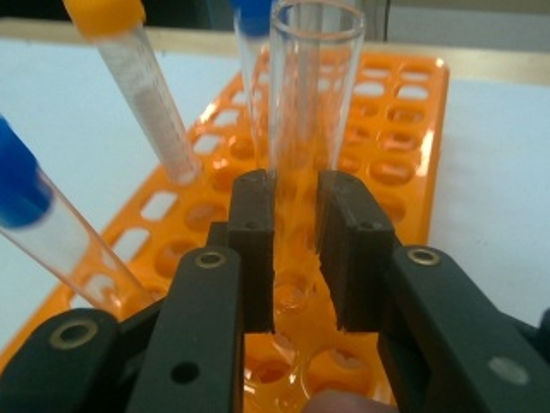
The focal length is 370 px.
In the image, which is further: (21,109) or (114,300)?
(21,109)

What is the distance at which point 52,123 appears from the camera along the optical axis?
0.310 meters

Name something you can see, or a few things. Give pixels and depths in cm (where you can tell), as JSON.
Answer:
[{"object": "orange rack", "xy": [409, 129], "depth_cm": 18.1}, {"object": "clear uncapped tube", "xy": [308, 112]}]

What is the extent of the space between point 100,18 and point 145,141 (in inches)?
7.05

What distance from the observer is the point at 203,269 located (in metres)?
0.070

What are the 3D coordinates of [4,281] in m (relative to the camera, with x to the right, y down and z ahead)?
(-0.149, 0.041, 0.201)

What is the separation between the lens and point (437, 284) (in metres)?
0.067

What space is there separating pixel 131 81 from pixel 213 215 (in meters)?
0.059

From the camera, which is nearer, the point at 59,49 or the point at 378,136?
the point at 378,136

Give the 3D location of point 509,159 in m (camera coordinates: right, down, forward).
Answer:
(0.145, -0.029, 0.233)

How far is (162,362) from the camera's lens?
1.98 inches

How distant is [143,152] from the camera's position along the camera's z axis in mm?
270

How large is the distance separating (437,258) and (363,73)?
17.8 cm

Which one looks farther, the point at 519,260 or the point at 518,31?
the point at 518,31

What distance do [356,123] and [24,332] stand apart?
16.2 cm

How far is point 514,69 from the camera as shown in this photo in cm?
33.6

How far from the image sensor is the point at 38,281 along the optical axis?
199 millimetres

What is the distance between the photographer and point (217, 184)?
16.8 cm
